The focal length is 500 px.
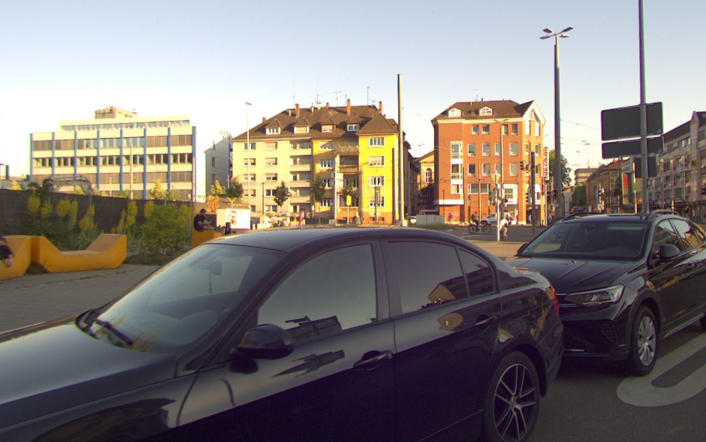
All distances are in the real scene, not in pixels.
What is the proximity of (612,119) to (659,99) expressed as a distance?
139cm

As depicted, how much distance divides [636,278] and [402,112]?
30054 millimetres

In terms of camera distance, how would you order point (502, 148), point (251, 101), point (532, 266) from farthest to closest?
1. point (502, 148)
2. point (251, 101)
3. point (532, 266)

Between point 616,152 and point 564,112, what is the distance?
22342 mm

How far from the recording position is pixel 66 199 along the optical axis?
63.8 feet

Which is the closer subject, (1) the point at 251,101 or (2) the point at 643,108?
(2) the point at 643,108

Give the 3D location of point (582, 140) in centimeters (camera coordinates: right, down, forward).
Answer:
(1632, -551, 3534)

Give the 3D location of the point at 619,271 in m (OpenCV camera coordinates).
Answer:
(2.49, 0.45, 4.65)

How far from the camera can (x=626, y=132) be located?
1547 cm

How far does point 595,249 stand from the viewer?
5618 millimetres

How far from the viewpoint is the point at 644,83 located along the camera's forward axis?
14.9 m

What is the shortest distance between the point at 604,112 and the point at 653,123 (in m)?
1.45

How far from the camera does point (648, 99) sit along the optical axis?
14.9m

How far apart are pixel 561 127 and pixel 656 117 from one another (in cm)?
2209

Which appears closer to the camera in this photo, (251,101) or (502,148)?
(251,101)

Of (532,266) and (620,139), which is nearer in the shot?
(532,266)

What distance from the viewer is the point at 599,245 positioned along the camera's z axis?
261 inches

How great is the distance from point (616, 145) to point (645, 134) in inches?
36.7

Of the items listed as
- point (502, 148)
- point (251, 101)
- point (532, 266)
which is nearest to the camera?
point (532, 266)

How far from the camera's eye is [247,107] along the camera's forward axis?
39.5 meters

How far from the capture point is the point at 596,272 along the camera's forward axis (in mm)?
4749

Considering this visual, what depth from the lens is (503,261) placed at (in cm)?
398

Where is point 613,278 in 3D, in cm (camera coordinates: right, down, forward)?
(243, 51, 465)
